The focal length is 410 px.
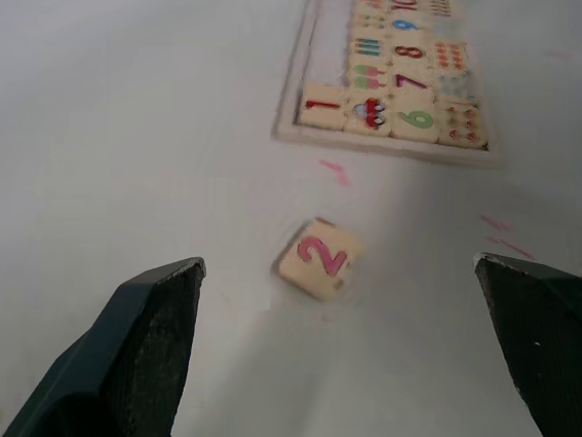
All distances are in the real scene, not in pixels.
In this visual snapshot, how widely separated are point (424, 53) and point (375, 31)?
0.042 m

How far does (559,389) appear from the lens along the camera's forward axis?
0.069 meters

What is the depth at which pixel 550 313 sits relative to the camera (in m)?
0.072

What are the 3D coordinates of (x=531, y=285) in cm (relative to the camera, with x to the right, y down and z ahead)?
(4.8, 1.3, 7.9)

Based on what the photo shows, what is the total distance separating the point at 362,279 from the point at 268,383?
60 mm

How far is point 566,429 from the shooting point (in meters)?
0.067

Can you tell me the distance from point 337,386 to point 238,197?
99mm

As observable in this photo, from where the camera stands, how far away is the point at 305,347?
158 millimetres

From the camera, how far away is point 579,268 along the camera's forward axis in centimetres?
18.8

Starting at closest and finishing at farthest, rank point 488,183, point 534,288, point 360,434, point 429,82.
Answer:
point 534,288 → point 360,434 → point 488,183 → point 429,82

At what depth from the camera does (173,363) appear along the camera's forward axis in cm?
8.1

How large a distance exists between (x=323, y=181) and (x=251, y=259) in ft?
0.194

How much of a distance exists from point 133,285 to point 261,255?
106mm

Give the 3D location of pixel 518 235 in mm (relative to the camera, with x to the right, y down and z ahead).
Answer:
(113, 9, 196)

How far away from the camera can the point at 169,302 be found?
8.1 cm

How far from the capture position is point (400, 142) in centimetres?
23.0

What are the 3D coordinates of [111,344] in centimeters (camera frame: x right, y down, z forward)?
(-2.7, 1.9, 6.2)

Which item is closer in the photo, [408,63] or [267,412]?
[267,412]

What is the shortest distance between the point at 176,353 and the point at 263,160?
0.481 feet

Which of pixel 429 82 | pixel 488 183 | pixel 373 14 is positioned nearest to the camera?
pixel 488 183

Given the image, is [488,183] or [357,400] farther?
[488,183]

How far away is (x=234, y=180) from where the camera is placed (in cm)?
20.7

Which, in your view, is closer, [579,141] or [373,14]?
[579,141]
